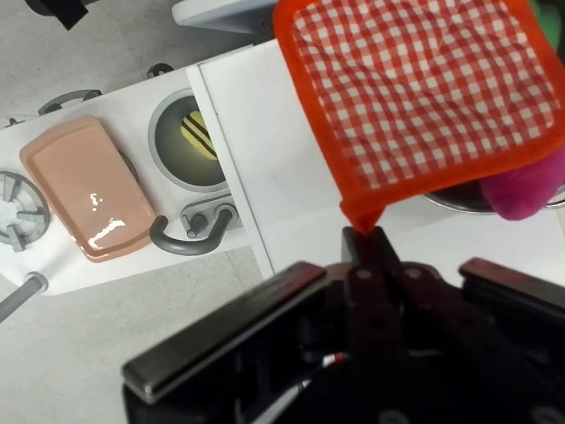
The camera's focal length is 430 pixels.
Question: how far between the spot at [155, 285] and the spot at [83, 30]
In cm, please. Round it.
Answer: 71 centimeters or so.

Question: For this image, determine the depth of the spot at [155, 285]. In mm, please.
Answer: 1296 millimeters from the camera.

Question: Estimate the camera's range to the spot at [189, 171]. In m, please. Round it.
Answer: The spot at [189, 171] sits about 0.69 meters away.

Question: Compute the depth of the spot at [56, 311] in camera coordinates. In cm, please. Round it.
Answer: 135 centimeters, roughly.

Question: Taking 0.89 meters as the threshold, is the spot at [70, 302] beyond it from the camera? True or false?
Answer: true

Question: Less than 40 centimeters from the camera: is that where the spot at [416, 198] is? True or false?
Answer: true

